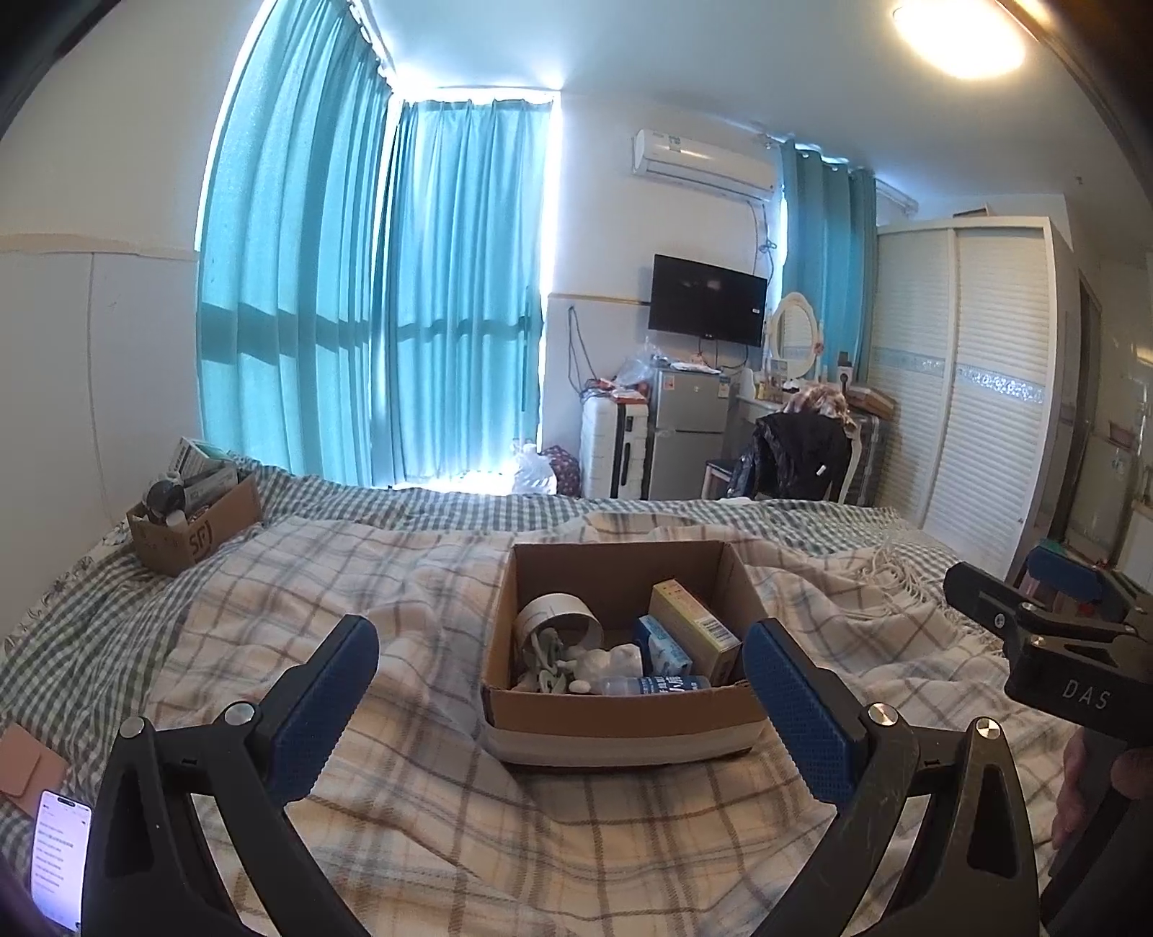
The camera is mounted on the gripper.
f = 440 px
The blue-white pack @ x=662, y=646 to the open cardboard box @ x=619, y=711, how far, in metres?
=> 0.11 metres
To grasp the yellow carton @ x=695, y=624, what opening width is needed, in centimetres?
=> 4 centimetres
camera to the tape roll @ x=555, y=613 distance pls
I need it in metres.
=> 0.37 metres
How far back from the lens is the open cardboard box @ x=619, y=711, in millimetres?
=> 265 millimetres
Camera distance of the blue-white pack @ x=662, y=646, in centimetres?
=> 37 centimetres
